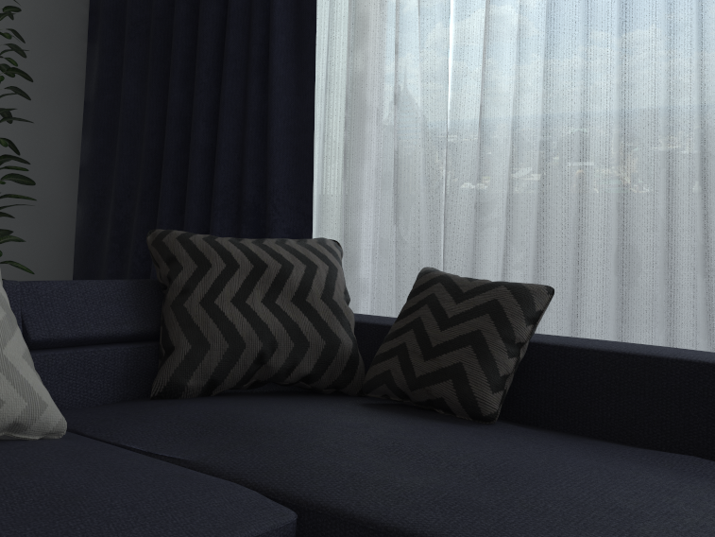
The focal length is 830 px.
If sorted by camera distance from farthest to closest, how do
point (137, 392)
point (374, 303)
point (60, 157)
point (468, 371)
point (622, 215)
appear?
point (60, 157), point (374, 303), point (622, 215), point (137, 392), point (468, 371)

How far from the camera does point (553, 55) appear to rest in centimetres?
270

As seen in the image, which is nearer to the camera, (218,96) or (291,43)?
(291,43)

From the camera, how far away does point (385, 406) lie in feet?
7.01

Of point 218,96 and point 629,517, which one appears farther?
point 218,96

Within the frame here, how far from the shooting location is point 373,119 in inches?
128

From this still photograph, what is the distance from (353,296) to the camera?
3.27 meters

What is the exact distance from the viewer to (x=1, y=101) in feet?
13.0

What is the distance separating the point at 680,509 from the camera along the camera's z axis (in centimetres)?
139

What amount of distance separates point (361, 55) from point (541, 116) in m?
0.85

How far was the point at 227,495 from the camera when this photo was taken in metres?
1.43

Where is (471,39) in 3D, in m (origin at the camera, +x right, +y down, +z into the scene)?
(0.41, -0.82, 2.95)

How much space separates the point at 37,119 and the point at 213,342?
8.17 feet

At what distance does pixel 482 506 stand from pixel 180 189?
2.76 meters

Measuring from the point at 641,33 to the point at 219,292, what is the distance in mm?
1525

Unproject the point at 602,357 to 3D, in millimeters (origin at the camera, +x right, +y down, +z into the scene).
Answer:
(570, 205, 1982)

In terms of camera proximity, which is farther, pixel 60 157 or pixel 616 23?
pixel 60 157

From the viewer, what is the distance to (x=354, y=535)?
1363 mm

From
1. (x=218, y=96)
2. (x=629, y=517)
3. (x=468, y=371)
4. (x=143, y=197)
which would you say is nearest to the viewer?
(x=629, y=517)

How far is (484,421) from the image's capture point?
195 centimetres

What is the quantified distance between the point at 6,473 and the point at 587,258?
185 centimetres

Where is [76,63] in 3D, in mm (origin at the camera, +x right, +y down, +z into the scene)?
(-1467, -1061, 4247)

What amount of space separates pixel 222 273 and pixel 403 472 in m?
0.93
